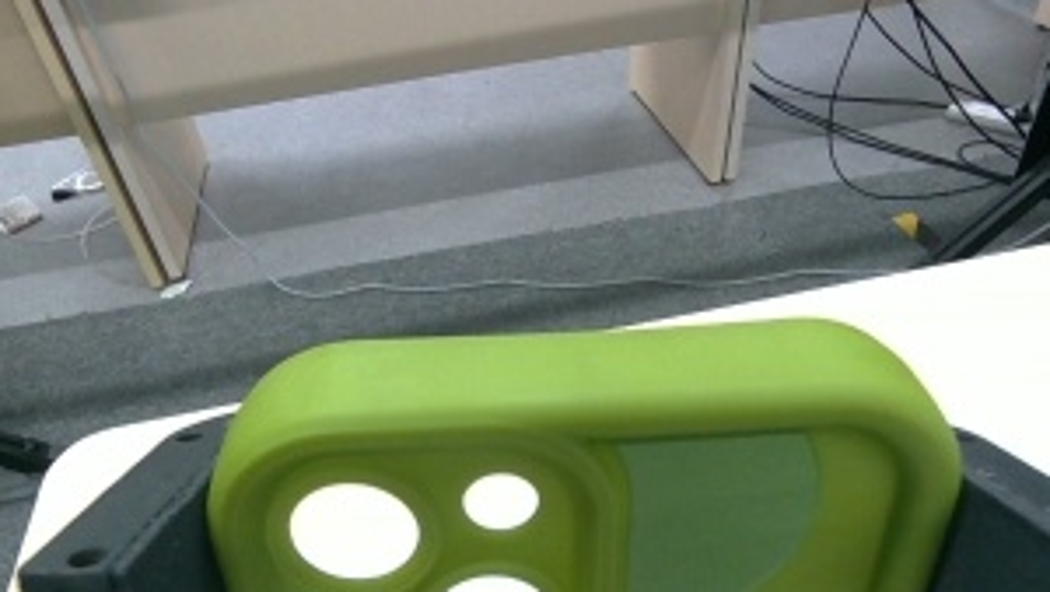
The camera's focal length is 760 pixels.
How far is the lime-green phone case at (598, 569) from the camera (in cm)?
7.9
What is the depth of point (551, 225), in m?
1.647
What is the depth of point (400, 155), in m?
1.961
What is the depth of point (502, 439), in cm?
6.9
